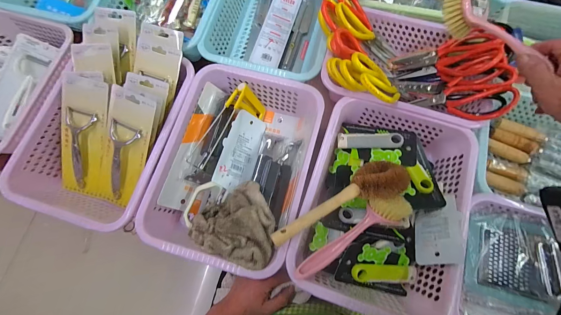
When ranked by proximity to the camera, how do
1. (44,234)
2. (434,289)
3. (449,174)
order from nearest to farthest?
1. (434,289)
2. (449,174)
3. (44,234)

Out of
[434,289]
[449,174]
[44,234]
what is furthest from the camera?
[44,234]

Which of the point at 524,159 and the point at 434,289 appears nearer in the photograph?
the point at 434,289

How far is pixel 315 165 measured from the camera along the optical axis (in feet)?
1.40

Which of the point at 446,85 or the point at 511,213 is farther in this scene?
the point at 446,85

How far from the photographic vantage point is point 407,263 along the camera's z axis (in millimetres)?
433

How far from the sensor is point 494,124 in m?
0.50

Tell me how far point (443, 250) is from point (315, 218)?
204mm

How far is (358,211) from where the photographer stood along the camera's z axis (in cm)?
43.2

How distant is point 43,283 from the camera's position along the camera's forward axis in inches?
41.22

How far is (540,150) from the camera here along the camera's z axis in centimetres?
48.4

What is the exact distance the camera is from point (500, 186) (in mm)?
457

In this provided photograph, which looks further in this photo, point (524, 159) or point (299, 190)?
point (524, 159)

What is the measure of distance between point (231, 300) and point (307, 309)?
132 millimetres

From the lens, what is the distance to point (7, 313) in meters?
0.95

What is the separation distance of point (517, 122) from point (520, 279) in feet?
1.02

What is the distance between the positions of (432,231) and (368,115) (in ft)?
0.75

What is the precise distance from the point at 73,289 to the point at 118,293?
0.609 feet

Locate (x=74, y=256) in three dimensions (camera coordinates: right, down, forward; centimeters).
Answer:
(-93.8, 45.3, 112.6)

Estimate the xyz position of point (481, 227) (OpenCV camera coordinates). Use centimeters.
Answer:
(33.7, 11.8, 41.5)

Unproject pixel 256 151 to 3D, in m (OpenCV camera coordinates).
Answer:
(-0.049, -0.013, 0.510)

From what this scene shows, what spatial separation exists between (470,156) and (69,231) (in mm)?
1480

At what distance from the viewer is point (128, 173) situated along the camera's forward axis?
458 mm
